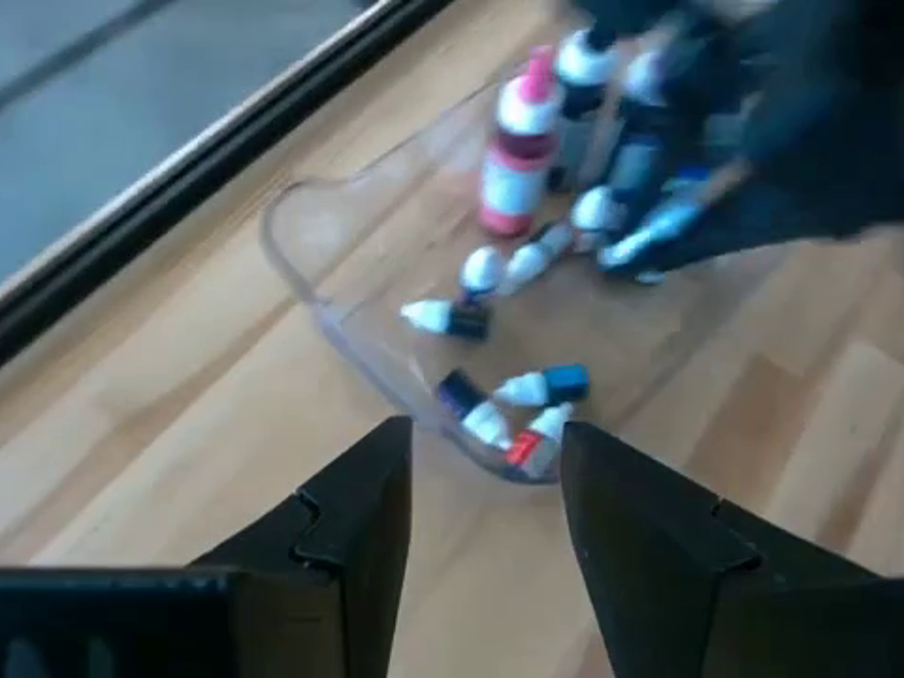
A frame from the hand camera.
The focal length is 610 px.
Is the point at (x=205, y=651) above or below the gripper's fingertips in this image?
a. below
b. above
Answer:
a
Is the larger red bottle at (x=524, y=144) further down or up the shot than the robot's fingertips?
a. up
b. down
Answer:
a
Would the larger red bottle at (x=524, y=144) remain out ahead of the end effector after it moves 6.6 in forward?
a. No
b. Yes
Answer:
b
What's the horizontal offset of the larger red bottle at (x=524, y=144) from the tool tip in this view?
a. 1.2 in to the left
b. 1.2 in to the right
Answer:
b
